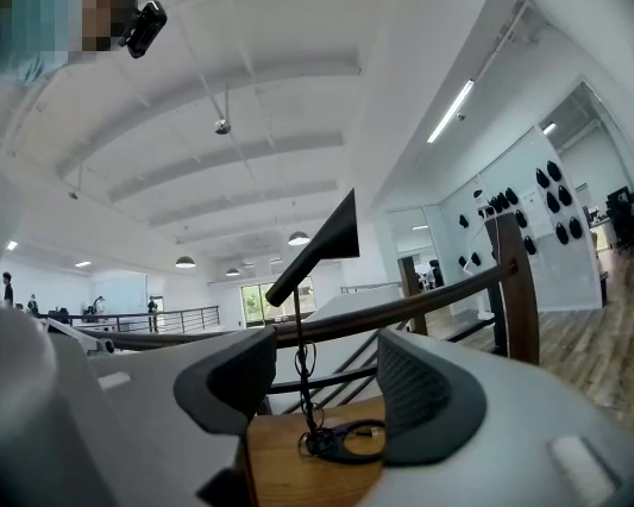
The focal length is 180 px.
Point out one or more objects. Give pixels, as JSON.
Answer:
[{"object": "thin stem", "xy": [301, 360]}]

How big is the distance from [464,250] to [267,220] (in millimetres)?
5399

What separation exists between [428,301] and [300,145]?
344.5cm

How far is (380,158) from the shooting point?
6.598ft

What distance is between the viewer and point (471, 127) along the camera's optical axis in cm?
198.9

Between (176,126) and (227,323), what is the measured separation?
6796 millimetres

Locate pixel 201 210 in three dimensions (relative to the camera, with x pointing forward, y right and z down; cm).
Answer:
(428.2, -310.6, -112.7)

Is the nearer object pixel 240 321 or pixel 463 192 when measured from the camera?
pixel 463 192

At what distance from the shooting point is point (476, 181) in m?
2.35

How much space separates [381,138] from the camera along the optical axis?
182.9 centimetres

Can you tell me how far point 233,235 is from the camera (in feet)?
17.75

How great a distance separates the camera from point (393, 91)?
1.29m

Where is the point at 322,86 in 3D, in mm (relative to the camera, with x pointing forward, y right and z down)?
(1899, 66, -2305)

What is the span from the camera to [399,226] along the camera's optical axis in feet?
12.63

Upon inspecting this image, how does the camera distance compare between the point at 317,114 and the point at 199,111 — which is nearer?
the point at 199,111

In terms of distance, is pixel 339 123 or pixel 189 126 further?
pixel 339 123

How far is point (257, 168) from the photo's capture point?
3.51 m

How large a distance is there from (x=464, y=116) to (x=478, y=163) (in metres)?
0.84
